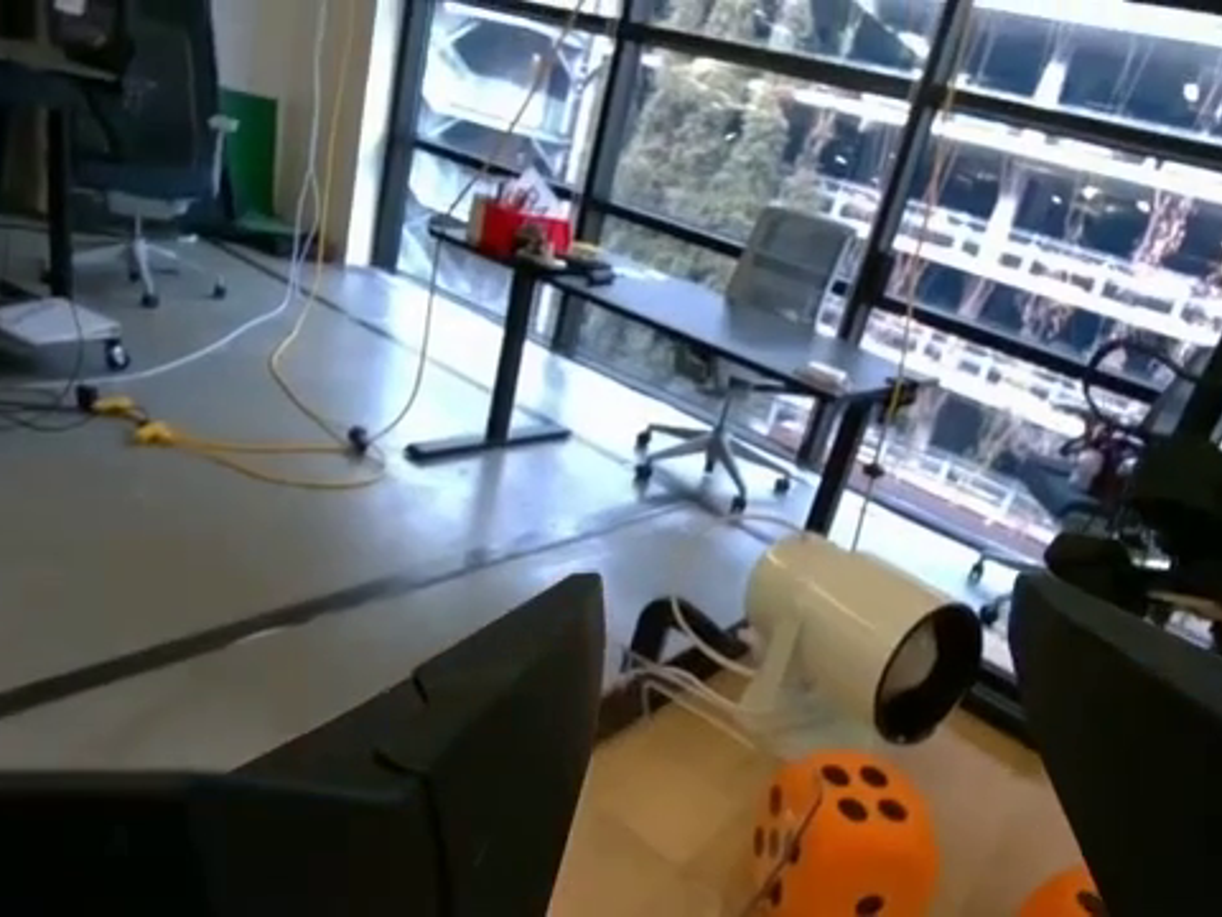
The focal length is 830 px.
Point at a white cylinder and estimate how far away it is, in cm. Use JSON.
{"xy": [859, 602], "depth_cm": 56.0}
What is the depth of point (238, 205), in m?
4.319
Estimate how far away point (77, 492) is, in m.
2.113
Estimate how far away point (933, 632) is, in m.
0.572
